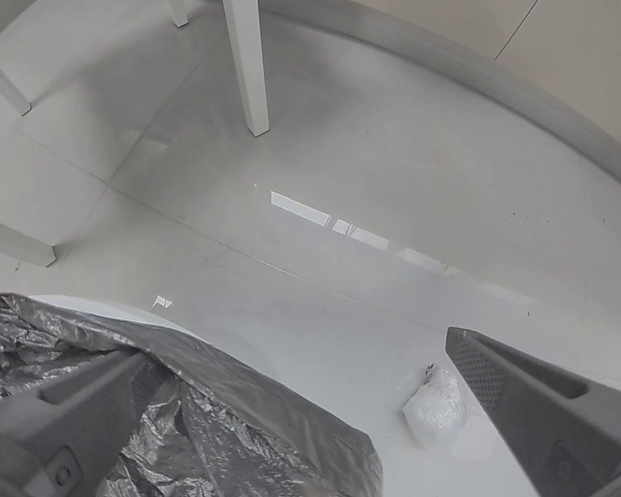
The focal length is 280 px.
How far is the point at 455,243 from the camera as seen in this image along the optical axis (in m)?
0.386

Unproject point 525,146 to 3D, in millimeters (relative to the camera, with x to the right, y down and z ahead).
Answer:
(419, -179, 443)

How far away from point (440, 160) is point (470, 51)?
22.0 centimetres

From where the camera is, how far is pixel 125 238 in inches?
13.44

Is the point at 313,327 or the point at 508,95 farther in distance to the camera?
the point at 508,95

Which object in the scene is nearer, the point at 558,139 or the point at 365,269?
the point at 365,269

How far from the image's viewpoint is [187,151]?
377 millimetres

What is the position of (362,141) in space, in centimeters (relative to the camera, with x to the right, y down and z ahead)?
(8.2, -16.2, 40.8)

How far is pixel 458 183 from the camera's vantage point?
408 millimetres

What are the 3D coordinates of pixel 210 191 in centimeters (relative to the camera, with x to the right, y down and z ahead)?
(-13.8, -7.6, 36.8)

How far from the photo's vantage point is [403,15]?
1.095ft

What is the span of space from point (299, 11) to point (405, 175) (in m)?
0.396

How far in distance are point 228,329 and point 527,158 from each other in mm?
579

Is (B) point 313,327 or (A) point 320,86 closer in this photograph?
(B) point 313,327

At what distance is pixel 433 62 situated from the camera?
0.444 m

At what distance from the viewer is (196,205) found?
0.362 meters

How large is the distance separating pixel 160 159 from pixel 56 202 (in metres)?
0.186

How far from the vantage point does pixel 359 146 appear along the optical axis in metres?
0.405

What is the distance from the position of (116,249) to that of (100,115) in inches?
9.68

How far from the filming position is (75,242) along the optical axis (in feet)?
1.086

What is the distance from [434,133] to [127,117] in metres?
0.518
